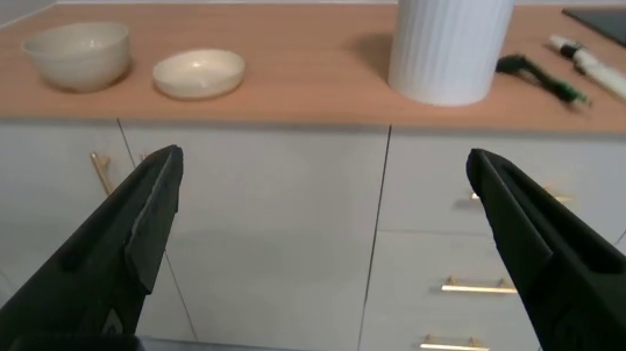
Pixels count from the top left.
- the spot at pixel (399, 55) or the spot at pixel (256, 349) nearer camera: The spot at pixel (399, 55).
- the spot at pixel (399, 55) to the spot at pixel (285, 77) dist: 0.163 metres.
- excess range of the spot at pixel (466, 335) relative to the spot at pixel (115, 80): 0.332 metres.
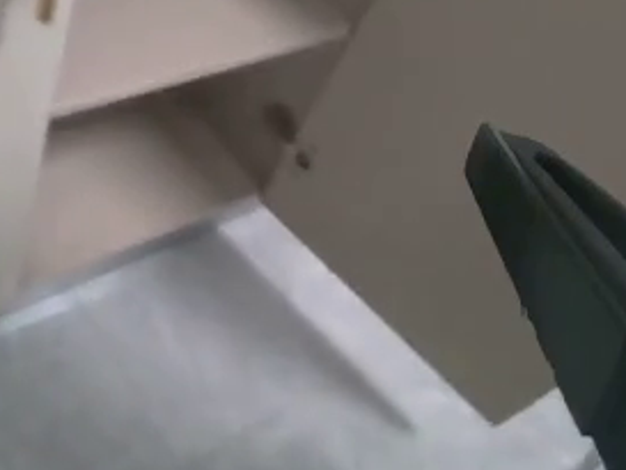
- the spot at pixel (377, 351) or the spot at pixel (30, 179) nearer camera: The spot at pixel (30, 179).
- the spot at pixel (608, 127) to the spot at pixel (271, 390) dist: 0.521 metres.
- excess range of the spot at pixel (30, 411) relative to the spot at pixel (608, 127): 0.136 metres.
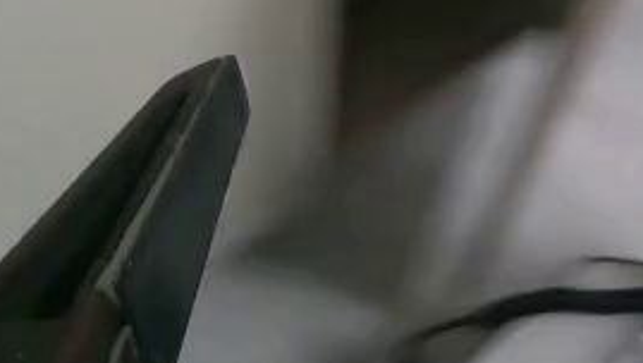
- the spot at pixel (402, 115) to the spot at pixel (233, 342) dist: 0.344 metres.
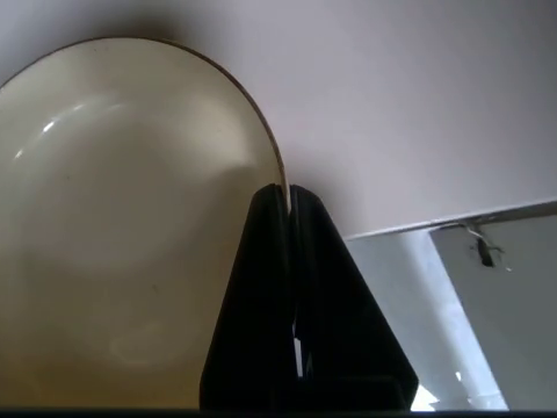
- the spot at pixel (261, 66) to the spot at pixel (166, 287) dist: 0.109 metres.
